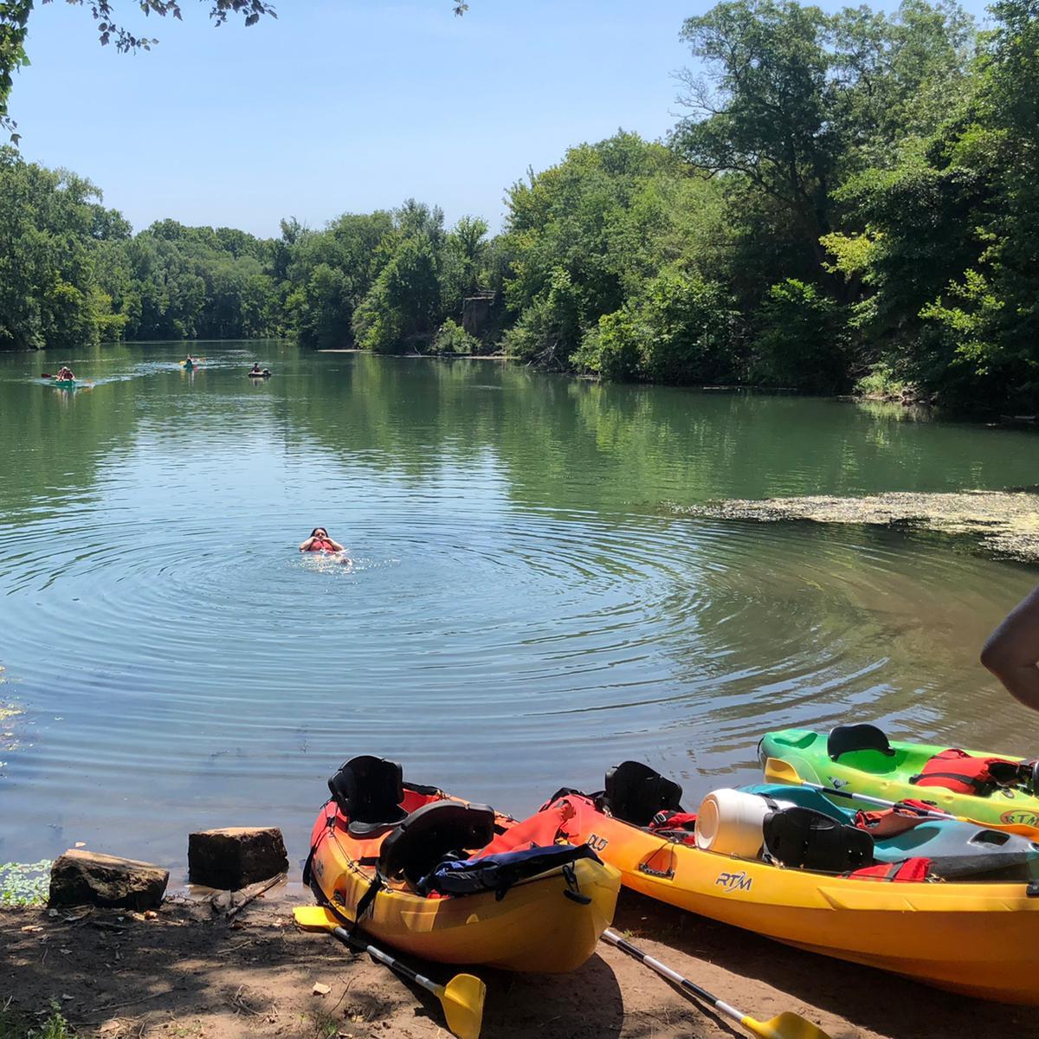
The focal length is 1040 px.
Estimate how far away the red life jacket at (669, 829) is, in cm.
577.3
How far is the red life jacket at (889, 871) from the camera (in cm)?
469.5
